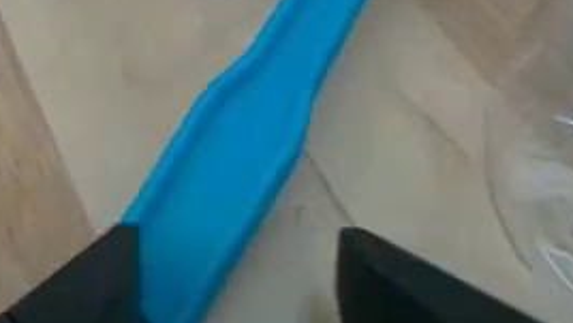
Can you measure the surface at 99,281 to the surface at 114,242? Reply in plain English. Straight-line distance, the surface at 99,281 to the surface at 114,242: 1.4 cm.
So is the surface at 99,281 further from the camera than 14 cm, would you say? no
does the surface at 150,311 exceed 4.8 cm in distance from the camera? yes
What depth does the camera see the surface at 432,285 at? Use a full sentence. The surface at 432,285 has a depth from the camera of 8.7 cm.
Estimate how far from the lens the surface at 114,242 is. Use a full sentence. In this image, the depth of the surface at 114,242 is roughly 9.6 cm.
